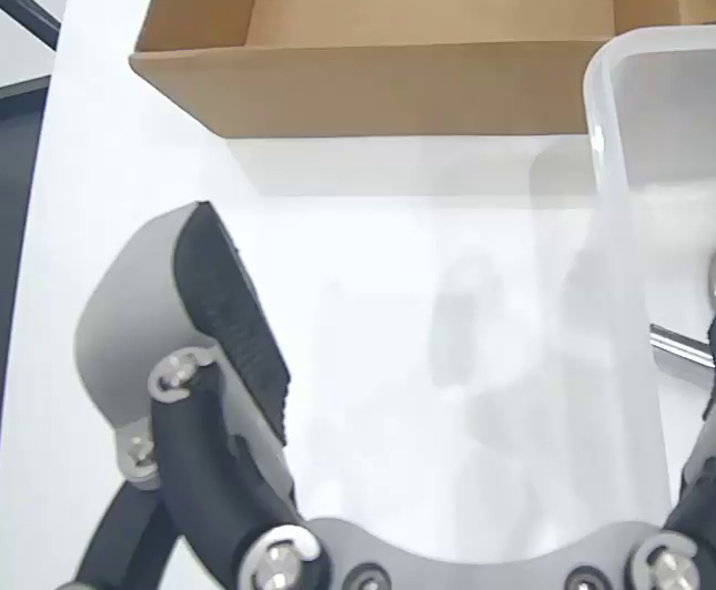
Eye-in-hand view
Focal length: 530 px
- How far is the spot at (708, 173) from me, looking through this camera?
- 0.208 m
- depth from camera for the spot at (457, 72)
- 0.201 m
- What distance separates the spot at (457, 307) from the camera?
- 0.239 m
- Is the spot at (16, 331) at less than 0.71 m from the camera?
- yep
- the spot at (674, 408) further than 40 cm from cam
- nope
